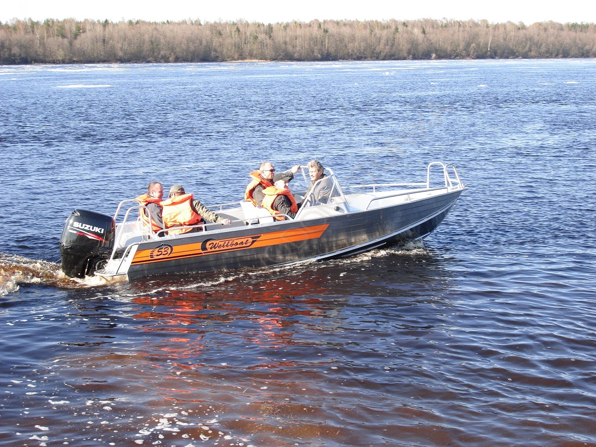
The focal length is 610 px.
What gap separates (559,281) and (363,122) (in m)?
22.5

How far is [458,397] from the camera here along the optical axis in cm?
710

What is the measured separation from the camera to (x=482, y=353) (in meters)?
8.14

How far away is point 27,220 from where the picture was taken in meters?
14.7

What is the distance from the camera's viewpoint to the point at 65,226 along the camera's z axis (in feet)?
34.1

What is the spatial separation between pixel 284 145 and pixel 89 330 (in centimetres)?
1776

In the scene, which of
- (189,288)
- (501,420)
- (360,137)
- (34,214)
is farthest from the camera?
(360,137)

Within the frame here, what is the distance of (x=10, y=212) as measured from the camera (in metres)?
15.3

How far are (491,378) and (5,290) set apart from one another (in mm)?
7821

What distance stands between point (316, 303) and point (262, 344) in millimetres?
1808

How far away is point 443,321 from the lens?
925cm

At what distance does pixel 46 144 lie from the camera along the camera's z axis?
26.5 metres

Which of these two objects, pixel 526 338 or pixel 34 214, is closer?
pixel 526 338

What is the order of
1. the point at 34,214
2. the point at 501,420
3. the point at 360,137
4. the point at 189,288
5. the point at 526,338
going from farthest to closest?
the point at 360,137
the point at 34,214
the point at 189,288
the point at 526,338
the point at 501,420

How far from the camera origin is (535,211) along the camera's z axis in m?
15.2

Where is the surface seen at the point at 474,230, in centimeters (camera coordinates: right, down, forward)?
(404, 15, 1403)

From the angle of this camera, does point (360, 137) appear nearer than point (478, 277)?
No

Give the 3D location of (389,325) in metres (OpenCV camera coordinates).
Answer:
(1.35, 1.52, 9.12)

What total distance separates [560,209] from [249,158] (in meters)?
11.8

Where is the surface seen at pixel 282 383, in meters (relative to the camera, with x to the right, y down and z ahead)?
(-0.19, 1.94, 7.40)

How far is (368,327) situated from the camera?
29.8 feet

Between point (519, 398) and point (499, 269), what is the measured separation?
465 cm

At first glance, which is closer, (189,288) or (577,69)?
(189,288)
